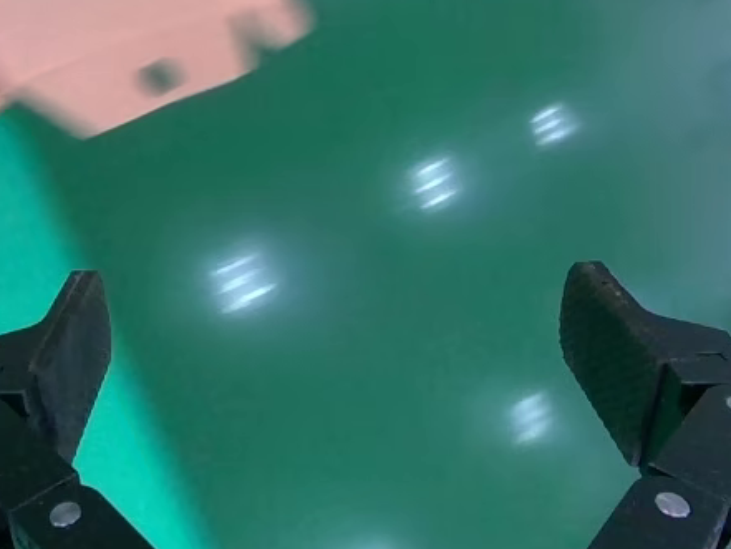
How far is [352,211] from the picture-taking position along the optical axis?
1.980 ft

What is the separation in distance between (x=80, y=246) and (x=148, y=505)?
16.7 cm

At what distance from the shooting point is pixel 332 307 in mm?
575

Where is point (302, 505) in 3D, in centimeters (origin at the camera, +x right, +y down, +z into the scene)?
(-4.7, 16.8, 53.0)

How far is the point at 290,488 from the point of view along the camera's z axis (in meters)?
0.53

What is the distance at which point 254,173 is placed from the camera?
53.6cm

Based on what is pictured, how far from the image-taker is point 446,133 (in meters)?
0.69

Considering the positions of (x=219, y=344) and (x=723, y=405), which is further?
(x=219, y=344)

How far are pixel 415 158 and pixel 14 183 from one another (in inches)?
14.17

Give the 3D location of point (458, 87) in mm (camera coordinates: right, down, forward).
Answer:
(87, -180, 699)

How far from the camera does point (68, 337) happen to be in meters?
0.12

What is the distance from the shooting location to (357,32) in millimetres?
628

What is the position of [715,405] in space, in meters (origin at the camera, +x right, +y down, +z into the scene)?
(0.047, 0.018, 0.104)

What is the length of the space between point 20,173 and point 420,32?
400 millimetres

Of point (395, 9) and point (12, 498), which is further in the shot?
point (395, 9)

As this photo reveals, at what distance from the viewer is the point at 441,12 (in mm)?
691

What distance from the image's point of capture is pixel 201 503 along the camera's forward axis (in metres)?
0.47

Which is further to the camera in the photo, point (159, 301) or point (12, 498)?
point (159, 301)

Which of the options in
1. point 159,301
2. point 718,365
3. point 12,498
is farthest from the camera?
point 159,301

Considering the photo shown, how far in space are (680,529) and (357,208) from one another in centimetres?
53.3

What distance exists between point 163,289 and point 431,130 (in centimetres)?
31.8

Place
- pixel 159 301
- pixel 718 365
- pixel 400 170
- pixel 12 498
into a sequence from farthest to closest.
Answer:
pixel 400 170, pixel 159 301, pixel 718 365, pixel 12 498

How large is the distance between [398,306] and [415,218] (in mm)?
82
